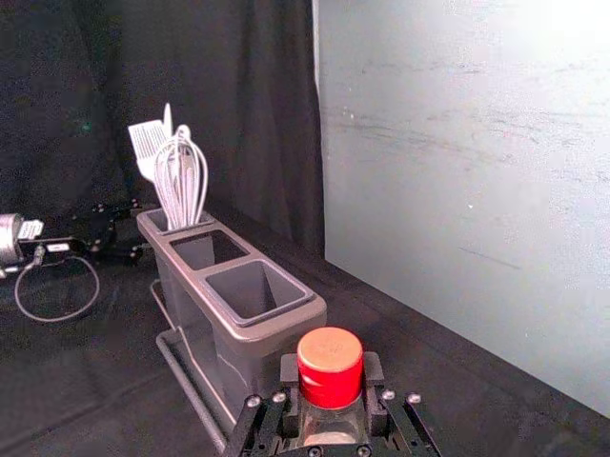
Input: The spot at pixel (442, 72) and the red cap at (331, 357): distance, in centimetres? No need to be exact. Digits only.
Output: 67
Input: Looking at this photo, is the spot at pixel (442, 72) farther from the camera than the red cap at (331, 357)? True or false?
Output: True
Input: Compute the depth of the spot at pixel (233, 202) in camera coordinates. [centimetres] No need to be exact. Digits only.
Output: 101
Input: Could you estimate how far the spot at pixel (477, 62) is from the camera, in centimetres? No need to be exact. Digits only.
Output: 62
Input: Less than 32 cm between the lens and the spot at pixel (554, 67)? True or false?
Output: False
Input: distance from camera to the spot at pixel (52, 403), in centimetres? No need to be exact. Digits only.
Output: 36
